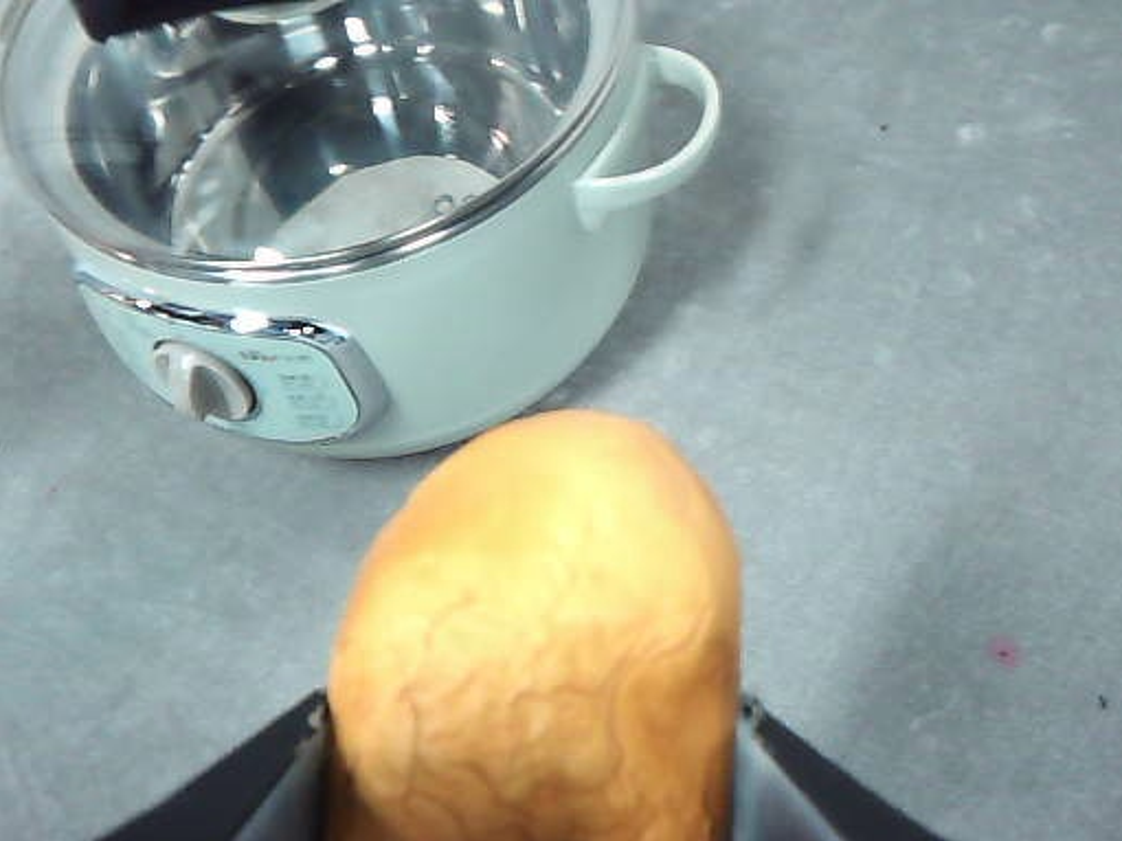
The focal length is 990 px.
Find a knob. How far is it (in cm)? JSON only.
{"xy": [203, 383], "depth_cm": 36.3}
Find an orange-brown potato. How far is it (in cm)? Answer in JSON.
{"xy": [534, 679], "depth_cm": 10.3}
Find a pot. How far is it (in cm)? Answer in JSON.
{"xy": [354, 220], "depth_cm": 47.4}
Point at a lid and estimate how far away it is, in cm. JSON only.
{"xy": [306, 137], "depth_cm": 46.4}
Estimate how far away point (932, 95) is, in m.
0.497
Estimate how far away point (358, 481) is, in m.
0.441
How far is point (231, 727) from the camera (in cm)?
39.8
